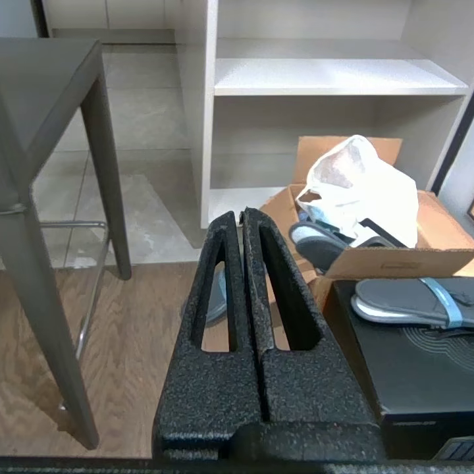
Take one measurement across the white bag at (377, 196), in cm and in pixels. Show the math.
Real size ≈ 23.8 cm
Edges: (313, 165), (417, 216)
Apparent size = √((417 − 313)² + (216 − 165)²) = 116 px
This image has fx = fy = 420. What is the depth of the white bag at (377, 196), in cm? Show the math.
Distance = focal length × real size ÷ apparent size = 420 × 23.8 ÷ 116 = 86.2 cm
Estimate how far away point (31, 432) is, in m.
0.769
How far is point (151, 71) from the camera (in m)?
2.137
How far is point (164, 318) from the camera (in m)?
0.977
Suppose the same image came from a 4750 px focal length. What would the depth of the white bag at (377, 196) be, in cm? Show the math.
Distance = focal length × real size ÷ apparent size = 4750 × 23.8 ÷ 116 = 974.6 cm
